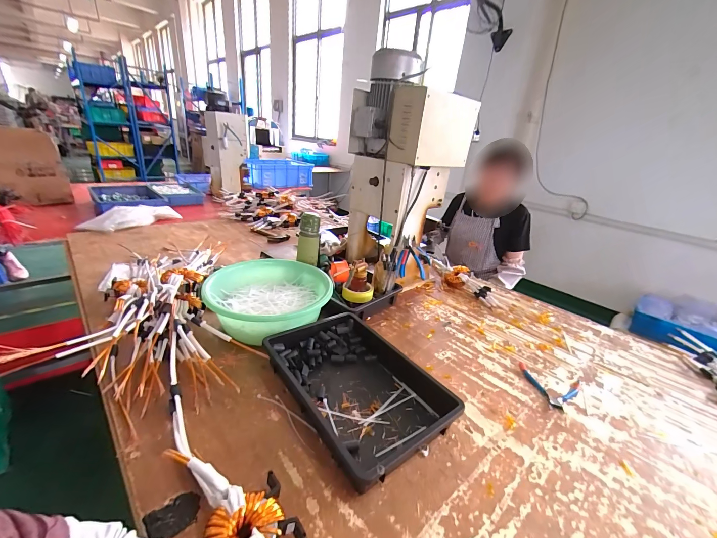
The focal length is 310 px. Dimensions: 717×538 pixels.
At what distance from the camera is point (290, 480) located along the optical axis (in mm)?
471

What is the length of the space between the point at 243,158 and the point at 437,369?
1.821 metres

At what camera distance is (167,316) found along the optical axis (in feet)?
2.187

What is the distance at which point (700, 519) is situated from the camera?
1.539ft

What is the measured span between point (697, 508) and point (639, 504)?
0.297 feet

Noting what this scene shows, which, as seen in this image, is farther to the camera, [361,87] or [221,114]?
[221,114]

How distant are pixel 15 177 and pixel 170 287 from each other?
4.780 ft

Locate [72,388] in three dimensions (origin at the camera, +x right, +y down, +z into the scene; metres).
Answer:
(-1.304, 0.543, 1.396)

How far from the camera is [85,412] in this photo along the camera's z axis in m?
1.370

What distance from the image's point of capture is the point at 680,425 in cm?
63.7

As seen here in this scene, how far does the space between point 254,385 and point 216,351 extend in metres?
0.125

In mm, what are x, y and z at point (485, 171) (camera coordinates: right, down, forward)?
(553, -423, 1330)

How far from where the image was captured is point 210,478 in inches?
16.47

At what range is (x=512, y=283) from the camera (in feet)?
4.513

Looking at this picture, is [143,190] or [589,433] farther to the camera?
[143,190]

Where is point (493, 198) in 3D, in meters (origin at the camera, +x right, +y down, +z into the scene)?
(0.612, -0.320, 1.389)

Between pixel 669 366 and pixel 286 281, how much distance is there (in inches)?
42.65

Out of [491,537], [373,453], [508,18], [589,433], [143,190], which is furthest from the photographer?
[508,18]

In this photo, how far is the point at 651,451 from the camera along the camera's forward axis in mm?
575

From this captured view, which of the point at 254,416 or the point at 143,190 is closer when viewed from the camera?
the point at 254,416

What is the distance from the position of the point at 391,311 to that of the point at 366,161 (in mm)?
502

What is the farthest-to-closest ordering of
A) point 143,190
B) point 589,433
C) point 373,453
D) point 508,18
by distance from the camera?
1. point 508,18
2. point 143,190
3. point 589,433
4. point 373,453

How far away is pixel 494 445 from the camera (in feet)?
1.839
